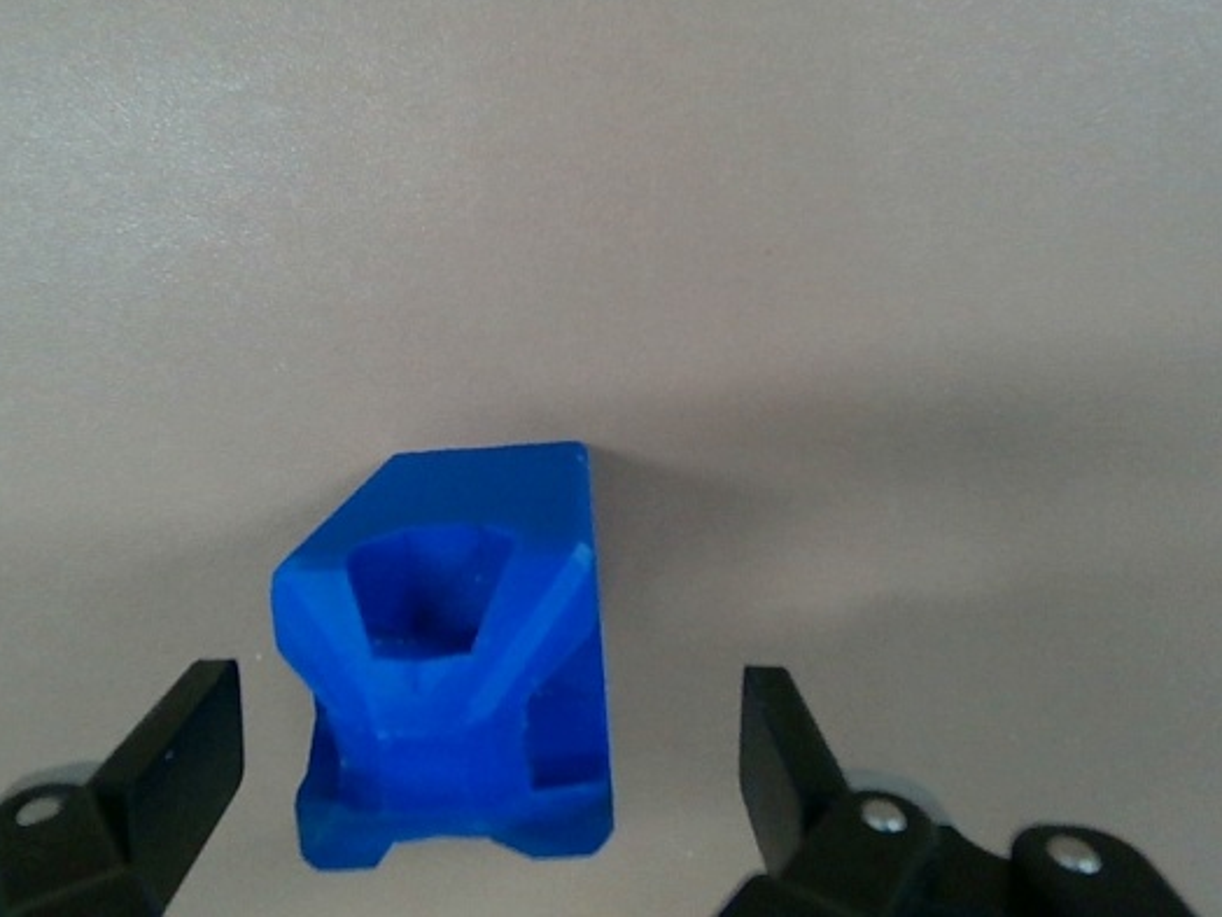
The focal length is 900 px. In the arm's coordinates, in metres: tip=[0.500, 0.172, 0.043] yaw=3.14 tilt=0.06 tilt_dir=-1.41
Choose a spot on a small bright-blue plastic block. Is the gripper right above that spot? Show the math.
Small bright-blue plastic block: pixel (453, 656)
Going straight down, the gripper lands at: (506, 667)
Offset right in the picture ~ -0.004 m
Offset up in the picture ~ 0.016 m
Picture right, in the arm's axes = (cos(yaw), sin(yaw)) = (cos(3.14), sin(3.14)) = (-1.000, 0.002)
Picture up, in the arm's axes = (-sin(yaw), cos(yaw)) = (-0.002, -1.000)
Move = offset right * picture right + offset up * picture up = -0.004 * (-1.000, 0.002) + 0.016 * (-0.002, -1.000) = (0.004, -0.016) m
New position = tip + move = (0.500, 0.172) + (0.004, -0.016) = (0.504, 0.156) m
Distance to move = sqrt(0.004**2 + (-0.016)**2) = 0.016 m
Lined up (within 0.02 m)? 0.016 < 0.02, so yes
